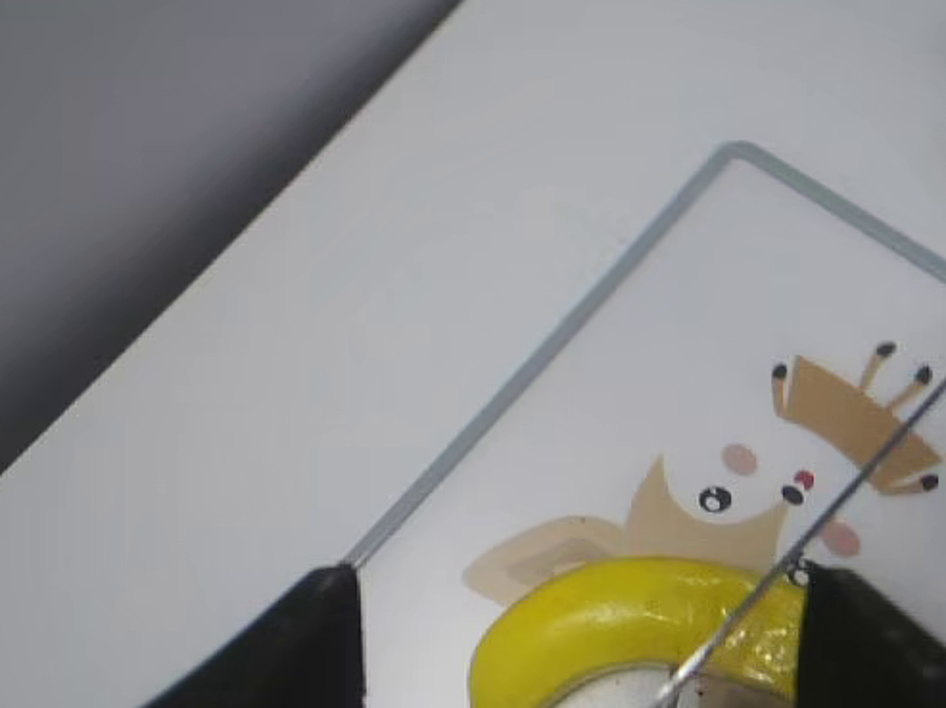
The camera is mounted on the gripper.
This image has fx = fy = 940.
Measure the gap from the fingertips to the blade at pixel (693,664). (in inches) Distance is 7.7 inches.
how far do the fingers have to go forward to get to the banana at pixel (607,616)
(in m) Close to 0.156 metres.
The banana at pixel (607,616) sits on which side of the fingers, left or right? My answer: right.
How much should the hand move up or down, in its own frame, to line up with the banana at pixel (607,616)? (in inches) Shift 4.2 inches down.
